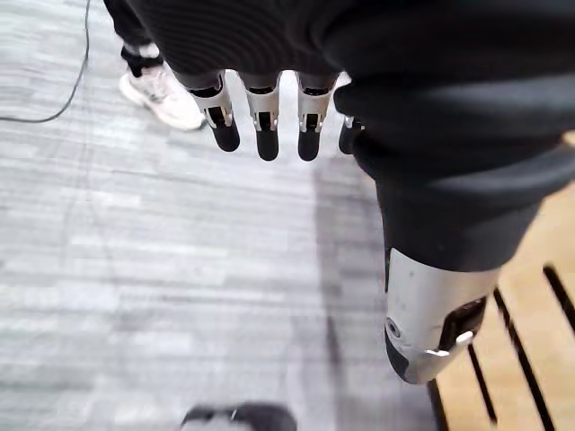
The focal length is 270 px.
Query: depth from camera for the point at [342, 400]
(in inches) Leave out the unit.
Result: 22.7
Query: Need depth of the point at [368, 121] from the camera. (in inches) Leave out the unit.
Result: 2.6
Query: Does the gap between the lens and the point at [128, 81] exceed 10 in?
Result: Yes
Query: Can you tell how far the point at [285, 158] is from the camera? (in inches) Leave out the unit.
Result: 36.4
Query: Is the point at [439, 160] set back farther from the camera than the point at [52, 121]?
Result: No
